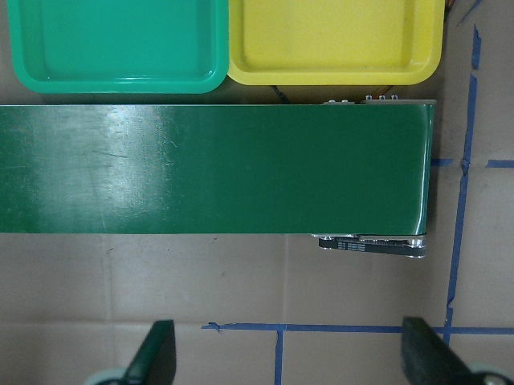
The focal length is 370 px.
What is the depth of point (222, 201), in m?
0.43
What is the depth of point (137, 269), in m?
0.52
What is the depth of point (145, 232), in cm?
43.5
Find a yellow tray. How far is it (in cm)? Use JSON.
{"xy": [286, 42], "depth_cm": 46.4}
